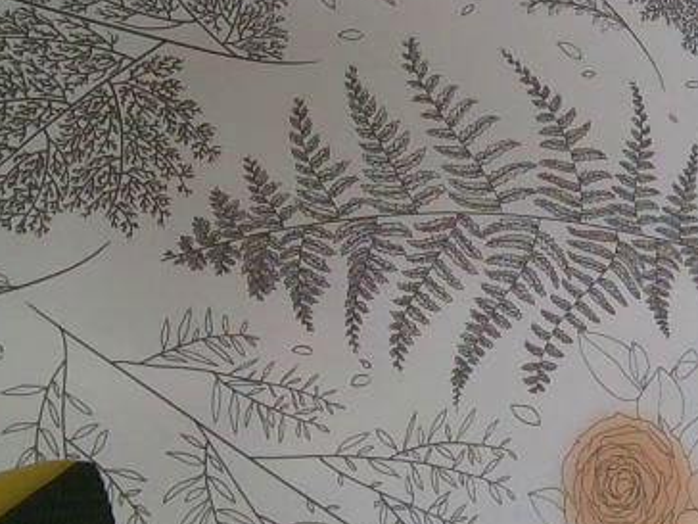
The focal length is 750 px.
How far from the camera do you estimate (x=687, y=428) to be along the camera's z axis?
8.25 inches

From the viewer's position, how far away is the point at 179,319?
19.4 cm

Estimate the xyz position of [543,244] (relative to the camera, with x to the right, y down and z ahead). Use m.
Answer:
(0.056, -0.005, 0.211)

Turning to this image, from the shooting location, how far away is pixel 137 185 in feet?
0.65

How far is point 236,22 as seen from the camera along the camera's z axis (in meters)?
0.21

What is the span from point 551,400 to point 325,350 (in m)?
0.06

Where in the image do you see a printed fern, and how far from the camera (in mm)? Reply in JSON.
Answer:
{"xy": [451, 235], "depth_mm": 207}

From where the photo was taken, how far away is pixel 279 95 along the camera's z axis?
0.20m

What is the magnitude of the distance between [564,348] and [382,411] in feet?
0.18

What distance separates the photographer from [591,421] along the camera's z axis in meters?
0.21

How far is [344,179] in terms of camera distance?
0.20 m

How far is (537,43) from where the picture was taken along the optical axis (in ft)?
0.72

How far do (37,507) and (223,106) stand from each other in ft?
0.44

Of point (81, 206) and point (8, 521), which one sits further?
point (81, 206)

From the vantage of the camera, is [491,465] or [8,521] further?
[491,465]

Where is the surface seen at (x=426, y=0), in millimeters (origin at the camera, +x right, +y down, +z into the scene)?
(23, -77, 216)

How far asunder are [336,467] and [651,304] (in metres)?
0.10

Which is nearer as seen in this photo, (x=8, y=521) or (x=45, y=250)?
(x=8, y=521)
